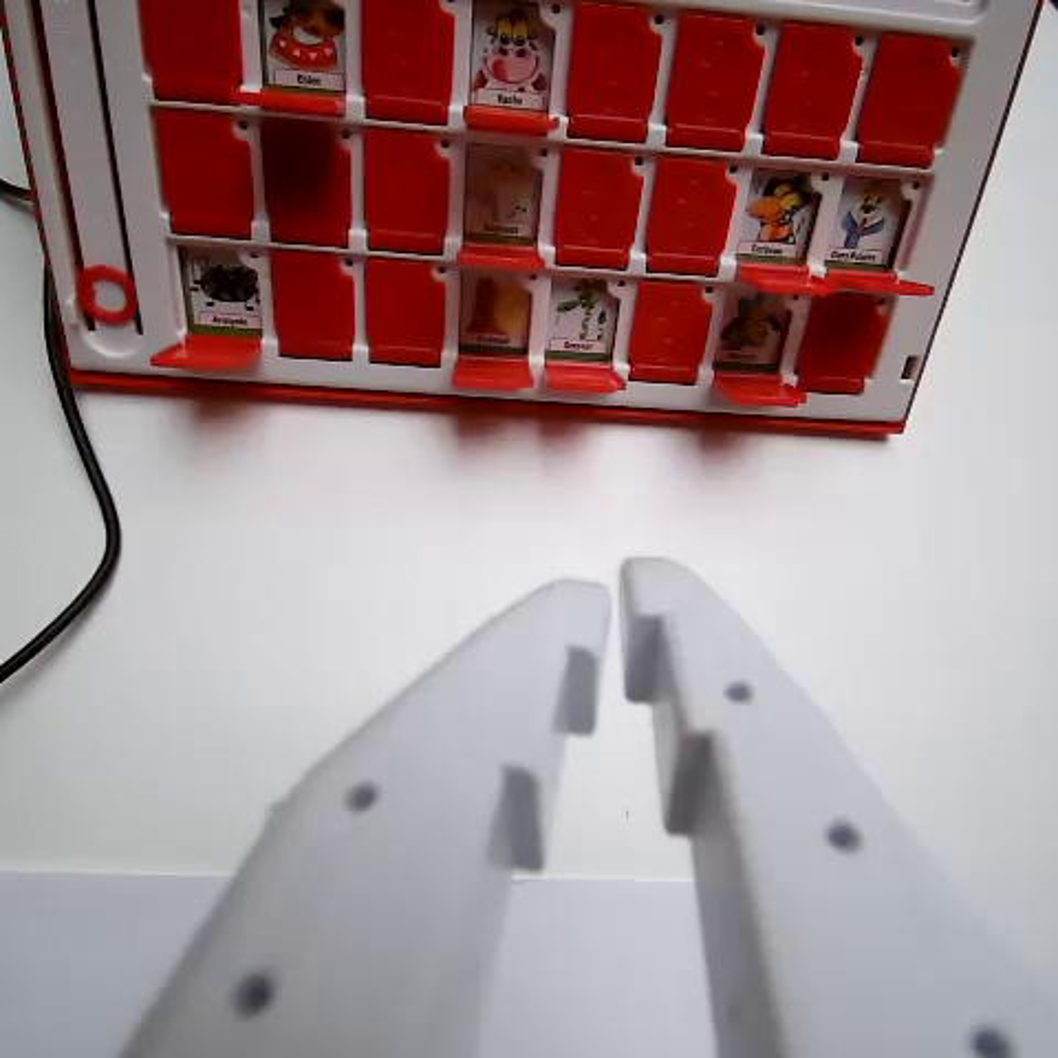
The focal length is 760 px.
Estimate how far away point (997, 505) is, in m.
0.302
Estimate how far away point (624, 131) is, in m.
0.242
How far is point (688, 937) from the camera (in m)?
0.239
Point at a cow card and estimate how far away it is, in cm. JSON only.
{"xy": [512, 42], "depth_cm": 23.1}
